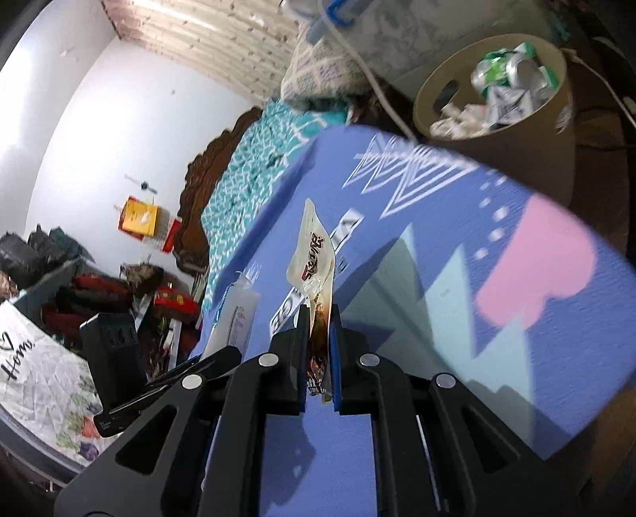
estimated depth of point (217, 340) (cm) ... 19.2
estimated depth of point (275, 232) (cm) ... 51.4
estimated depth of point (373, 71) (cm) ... 42.8
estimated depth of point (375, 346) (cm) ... 14.7
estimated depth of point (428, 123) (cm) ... 24.2
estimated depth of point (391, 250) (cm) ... 17.5
